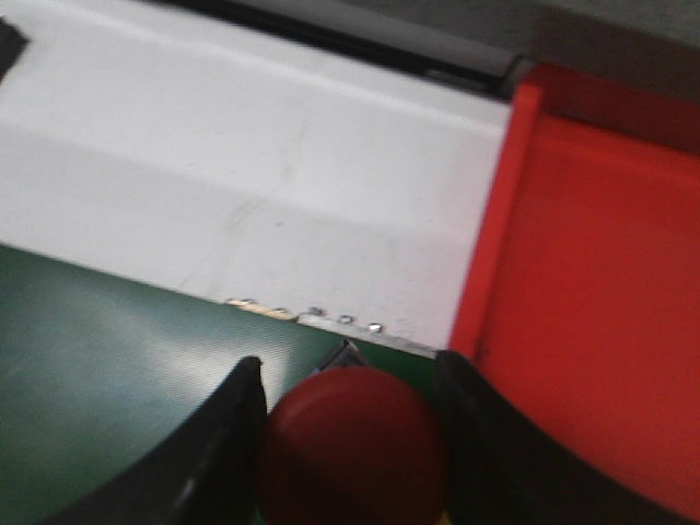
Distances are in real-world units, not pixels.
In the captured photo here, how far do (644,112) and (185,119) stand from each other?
0.272 meters

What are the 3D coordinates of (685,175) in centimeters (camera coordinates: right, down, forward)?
(20.7, -4.5, 33.2)

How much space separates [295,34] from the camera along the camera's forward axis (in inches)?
13.76

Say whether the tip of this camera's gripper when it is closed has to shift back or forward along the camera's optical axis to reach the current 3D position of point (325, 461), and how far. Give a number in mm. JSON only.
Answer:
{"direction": "back", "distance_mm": 18}

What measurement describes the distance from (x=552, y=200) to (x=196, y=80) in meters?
0.231

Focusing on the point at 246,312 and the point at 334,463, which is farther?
the point at 246,312

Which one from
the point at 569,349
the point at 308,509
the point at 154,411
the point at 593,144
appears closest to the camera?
the point at 308,509

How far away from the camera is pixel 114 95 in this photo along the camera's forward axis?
334 mm

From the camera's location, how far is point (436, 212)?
323 millimetres

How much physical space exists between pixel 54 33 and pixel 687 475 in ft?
1.475

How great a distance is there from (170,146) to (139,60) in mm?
62

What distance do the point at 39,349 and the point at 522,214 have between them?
0.847 feet

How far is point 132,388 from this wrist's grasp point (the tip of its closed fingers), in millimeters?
142

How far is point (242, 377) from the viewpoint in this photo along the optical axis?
100mm

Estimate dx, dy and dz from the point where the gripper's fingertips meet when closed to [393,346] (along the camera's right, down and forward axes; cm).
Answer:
(1.7, 0.9, 11.4)

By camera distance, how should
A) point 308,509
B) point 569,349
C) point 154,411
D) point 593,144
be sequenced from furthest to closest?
point 593,144 > point 569,349 > point 154,411 > point 308,509

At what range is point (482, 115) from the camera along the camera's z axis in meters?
0.341

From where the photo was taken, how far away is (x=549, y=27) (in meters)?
0.265

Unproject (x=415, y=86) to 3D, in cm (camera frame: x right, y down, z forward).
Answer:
(4.4, -10.4, 34.4)

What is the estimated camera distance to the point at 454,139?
33.6 cm

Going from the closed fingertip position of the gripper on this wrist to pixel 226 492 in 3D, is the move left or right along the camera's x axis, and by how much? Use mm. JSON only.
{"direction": "left", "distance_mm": 21}

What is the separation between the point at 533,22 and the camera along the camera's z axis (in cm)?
26.5

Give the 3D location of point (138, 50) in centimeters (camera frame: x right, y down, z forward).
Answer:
(-13.1, -12.6, 34.3)

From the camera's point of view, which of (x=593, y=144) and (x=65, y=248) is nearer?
(x=65, y=248)

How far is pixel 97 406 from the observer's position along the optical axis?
0.724 feet

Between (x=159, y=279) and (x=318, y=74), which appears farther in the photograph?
(x=318, y=74)

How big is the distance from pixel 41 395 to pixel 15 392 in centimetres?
1.0
